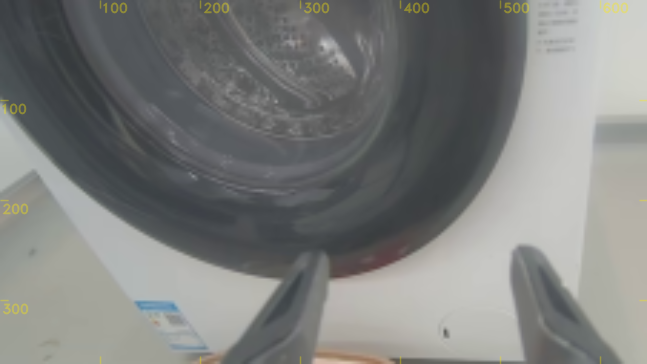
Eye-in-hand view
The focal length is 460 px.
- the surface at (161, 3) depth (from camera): 45 cm
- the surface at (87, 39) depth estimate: 44 cm
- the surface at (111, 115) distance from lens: 46 cm
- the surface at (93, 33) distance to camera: 45 cm
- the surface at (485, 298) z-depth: 50 cm
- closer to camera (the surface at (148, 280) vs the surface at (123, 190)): the surface at (123, 190)
